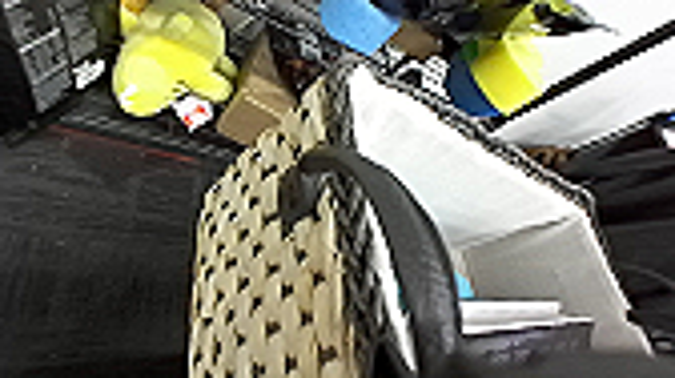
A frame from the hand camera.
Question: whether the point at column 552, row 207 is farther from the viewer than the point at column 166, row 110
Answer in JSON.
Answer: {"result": false}

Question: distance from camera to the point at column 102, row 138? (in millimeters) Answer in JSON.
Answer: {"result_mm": 847}

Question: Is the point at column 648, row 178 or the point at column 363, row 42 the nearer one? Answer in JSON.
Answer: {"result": "point at column 363, row 42"}

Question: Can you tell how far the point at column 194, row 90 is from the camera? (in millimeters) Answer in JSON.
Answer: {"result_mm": 727}

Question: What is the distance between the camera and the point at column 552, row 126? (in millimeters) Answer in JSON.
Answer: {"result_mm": 1537}

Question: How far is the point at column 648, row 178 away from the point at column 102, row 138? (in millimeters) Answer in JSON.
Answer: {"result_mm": 1621}

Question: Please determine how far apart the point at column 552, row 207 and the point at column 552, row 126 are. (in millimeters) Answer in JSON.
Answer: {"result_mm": 1363}

